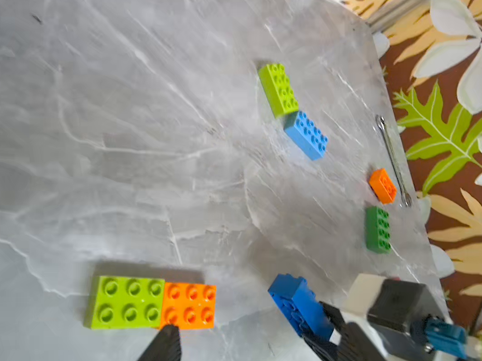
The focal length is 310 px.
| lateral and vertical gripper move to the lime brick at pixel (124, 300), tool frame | left 10 cm, then down 9 cm |
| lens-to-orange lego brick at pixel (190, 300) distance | 25 cm |
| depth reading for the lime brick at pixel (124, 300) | 22 cm |
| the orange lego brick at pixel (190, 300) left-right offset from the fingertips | left 6 cm |
